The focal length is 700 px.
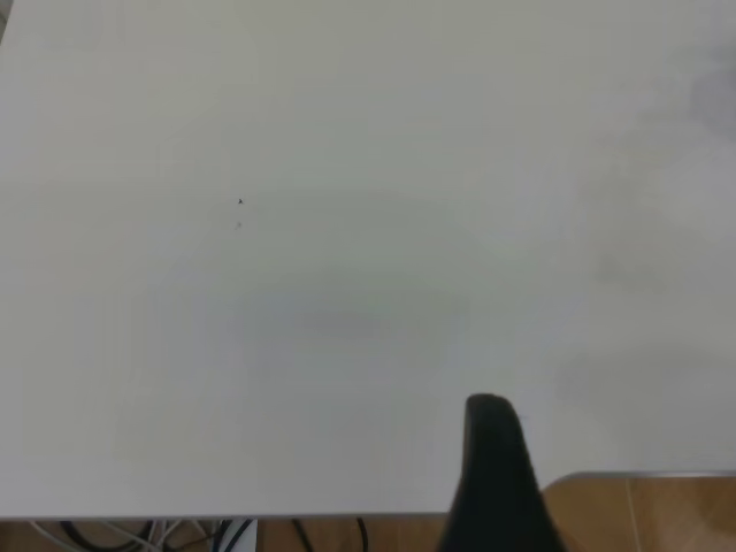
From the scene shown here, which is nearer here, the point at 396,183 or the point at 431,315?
the point at 431,315

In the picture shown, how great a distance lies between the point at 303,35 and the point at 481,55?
159mm

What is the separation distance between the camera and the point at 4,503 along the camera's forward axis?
45.2 centimetres

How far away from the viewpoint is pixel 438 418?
0.381ft

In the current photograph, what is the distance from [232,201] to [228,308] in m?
0.092

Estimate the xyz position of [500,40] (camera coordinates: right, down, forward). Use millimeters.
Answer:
(111, -217, 631)

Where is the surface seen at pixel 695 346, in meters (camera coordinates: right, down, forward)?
(0.229, 0.045, 0.510)

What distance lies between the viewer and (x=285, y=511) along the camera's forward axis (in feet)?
1.489

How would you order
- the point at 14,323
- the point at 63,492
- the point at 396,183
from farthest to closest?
1. the point at 396,183
2. the point at 14,323
3. the point at 63,492

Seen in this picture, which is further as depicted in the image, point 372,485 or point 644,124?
point 644,124

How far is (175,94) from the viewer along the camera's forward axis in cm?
59.5

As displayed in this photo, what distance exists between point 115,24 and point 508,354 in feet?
1.462

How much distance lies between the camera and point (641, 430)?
48.2 centimetres

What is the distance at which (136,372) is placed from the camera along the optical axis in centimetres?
49.0

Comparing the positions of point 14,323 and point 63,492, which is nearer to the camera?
point 63,492

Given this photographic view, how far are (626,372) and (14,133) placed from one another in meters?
0.508

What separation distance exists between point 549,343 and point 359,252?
15.5cm

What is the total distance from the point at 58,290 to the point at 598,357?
0.392 m

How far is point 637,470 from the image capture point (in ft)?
1.544

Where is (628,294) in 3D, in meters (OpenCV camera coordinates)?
(0.188, 0.008, 0.527)

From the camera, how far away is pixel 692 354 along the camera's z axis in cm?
50.7

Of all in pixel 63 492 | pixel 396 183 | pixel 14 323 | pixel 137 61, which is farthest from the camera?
pixel 137 61

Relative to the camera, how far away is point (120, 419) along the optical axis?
1.561 feet
